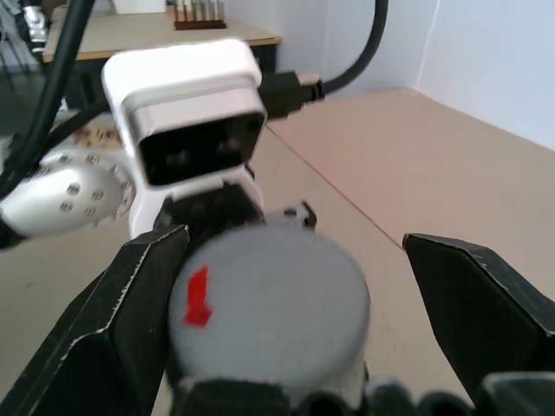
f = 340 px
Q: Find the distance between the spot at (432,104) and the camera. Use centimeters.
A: 77 cm.
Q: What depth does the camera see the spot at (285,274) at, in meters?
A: 0.08 m.
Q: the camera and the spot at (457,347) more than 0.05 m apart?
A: Yes.
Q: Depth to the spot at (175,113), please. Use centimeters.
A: 10 cm.
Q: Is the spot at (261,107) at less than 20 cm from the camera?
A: Yes.
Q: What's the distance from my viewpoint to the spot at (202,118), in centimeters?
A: 10 cm.
